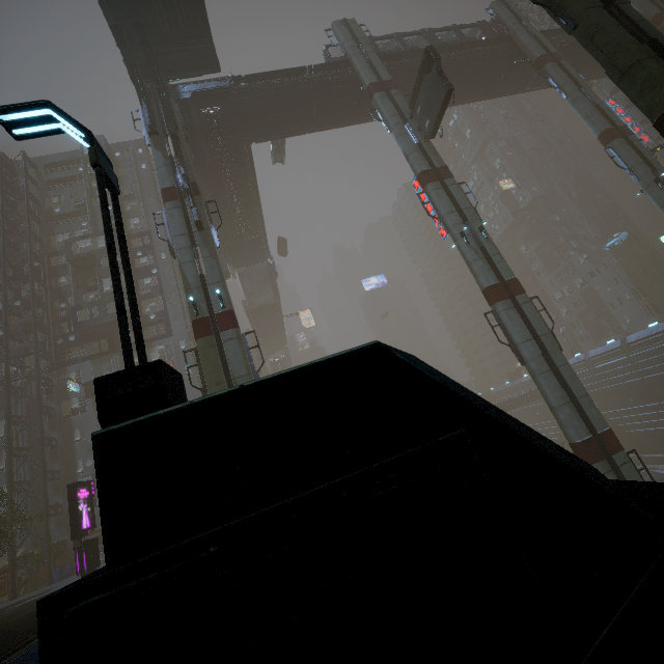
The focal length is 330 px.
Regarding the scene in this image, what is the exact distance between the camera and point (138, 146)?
46250mm

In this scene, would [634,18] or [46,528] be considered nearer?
[634,18]

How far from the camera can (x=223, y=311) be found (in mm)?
17188

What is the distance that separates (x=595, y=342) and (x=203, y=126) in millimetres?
69271

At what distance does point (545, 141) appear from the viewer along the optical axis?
210ft

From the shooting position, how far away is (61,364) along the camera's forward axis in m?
34.7

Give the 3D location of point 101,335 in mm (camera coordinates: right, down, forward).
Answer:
(-25118, 395, 36125)

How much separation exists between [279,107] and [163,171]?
13454 mm

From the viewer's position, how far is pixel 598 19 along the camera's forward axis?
34.7ft

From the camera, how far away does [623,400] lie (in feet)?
142

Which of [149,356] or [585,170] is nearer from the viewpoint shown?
[149,356]

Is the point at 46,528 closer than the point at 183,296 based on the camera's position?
Yes

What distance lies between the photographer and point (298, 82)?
88.8ft

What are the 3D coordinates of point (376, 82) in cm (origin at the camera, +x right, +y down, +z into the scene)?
(330, -1865, 2481)

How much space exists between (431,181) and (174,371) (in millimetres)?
22442

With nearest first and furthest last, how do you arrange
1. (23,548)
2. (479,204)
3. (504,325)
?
1. (504,325)
2. (23,548)
3. (479,204)

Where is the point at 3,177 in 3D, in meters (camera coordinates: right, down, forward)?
(-39.66, -18.61, 40.09)

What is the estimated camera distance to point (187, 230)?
19141 mm

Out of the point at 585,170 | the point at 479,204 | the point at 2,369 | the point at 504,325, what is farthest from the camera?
the point at 479,204

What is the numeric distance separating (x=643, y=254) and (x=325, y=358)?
2972 inches

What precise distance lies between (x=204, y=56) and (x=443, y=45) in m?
20.6

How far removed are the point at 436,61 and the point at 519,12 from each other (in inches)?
771

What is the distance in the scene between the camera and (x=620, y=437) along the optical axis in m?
44.9
